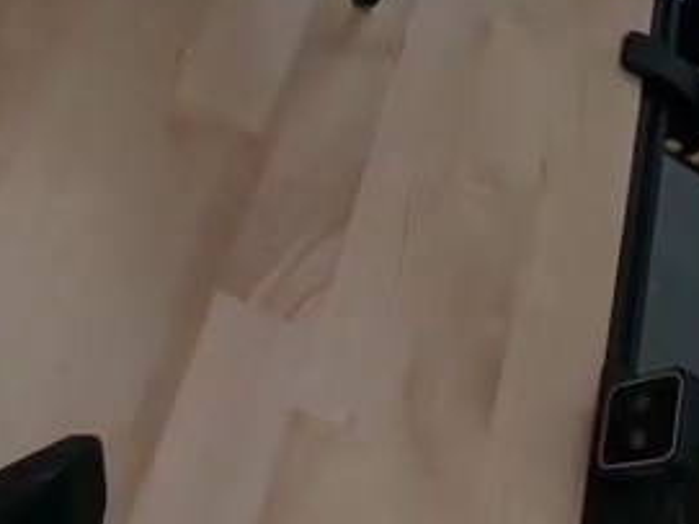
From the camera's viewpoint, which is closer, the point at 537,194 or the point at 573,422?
the point at 573,422

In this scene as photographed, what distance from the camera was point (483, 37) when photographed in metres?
0.471

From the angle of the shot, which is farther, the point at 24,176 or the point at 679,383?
the point at 679,383

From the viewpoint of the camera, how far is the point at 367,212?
394 mm

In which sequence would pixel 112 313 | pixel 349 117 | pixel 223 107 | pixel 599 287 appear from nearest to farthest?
pixel 112 313 → pixel 223 107 → pixel 349 117 → pixel 599 287

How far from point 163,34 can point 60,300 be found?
0.136 metres

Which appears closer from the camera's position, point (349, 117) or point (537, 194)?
point (349, 117)

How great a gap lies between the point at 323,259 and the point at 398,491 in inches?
4.19

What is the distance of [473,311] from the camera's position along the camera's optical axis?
0.400 m

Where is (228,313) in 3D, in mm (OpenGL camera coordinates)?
(-50, -22, -345)

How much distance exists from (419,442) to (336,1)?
0.225 meters

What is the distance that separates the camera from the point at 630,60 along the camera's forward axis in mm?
509

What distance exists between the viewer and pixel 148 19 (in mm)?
382

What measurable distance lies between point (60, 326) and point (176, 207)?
0.072 meters

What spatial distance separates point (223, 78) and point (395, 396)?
16.3 cm

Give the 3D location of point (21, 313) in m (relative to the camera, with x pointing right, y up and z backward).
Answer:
(-0.123, -0.020, -0.309)

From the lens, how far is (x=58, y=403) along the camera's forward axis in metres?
0.302

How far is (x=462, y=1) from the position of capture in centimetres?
47.5

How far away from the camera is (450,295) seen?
0.397 metres

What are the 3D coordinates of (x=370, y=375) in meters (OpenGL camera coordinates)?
(0.009, -0.050, -0.362)

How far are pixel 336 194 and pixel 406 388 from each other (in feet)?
0.310

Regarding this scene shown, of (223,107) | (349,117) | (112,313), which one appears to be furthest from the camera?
(349,117)

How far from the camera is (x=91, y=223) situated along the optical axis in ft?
1.097
